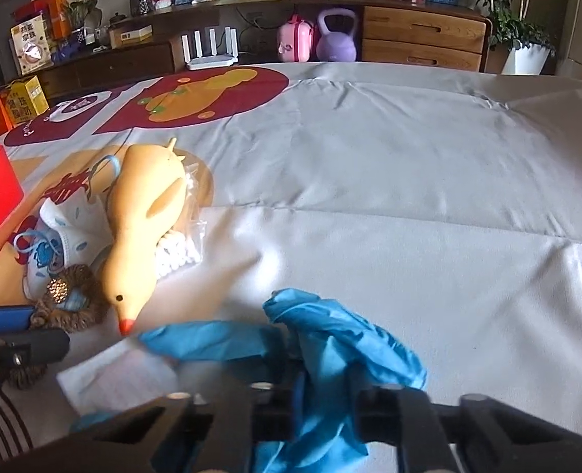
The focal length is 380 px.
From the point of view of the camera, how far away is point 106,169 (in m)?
0.325

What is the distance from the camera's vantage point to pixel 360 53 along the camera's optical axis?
4.821 ft

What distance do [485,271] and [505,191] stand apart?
10.6 centimetres

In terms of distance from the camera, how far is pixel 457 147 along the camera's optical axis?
32.3 cm

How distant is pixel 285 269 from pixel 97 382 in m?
0.116

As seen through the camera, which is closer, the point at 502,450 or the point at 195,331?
the point at 502,450

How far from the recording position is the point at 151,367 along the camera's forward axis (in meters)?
0.160

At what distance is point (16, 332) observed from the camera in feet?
0.474

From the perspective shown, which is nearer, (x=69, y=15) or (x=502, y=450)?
(x=502, y=450)

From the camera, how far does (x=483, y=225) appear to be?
239 millimetres

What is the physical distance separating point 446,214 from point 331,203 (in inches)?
3.16

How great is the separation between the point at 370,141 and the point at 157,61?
1636mm

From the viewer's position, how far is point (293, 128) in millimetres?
357

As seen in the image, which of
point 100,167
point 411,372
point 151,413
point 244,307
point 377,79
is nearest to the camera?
point 151,413

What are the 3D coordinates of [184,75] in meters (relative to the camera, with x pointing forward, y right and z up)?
(0.530, -0.162, 0.243)

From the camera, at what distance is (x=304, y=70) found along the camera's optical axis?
0.500 metres

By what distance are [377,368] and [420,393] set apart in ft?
0.137

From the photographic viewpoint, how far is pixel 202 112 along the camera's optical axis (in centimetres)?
40.6

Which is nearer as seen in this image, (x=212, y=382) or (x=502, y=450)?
(x=502, y=450)

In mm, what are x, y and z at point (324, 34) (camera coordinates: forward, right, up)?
(1465, 122, 860)

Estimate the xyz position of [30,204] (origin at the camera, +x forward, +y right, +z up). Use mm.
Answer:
(301, -246, 37)

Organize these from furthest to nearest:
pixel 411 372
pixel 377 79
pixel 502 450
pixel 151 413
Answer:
pixel 377 79 > pixel 411 372 > pixel 151 413 > pixel 502 450

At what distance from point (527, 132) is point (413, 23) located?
48.56 inches
